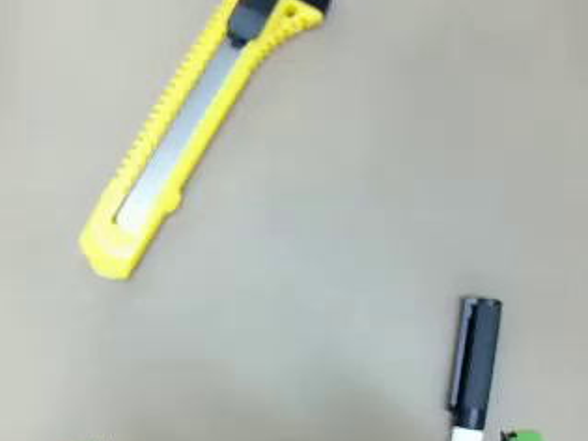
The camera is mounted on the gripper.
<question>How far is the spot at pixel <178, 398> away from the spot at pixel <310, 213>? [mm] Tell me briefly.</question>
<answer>Roughly 84 millimeters.</answer>
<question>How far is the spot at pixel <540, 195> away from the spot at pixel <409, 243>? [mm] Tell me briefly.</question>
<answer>Roughly 64 millimeters.</answer>
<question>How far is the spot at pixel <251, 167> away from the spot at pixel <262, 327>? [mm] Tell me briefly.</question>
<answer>Roughly 60 millimeters.</answer>
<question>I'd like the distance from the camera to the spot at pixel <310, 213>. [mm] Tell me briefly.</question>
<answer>258 millimeters or so.</answer>
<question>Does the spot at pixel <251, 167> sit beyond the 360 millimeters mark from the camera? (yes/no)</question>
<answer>No</answer>
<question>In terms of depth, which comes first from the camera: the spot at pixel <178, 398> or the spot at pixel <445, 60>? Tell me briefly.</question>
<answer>the spot at pixel <178, 398></answer>
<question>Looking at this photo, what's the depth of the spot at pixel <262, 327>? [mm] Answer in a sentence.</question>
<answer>It's 247 millimeters away.</answer>
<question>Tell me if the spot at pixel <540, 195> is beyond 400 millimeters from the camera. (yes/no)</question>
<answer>No</answer>
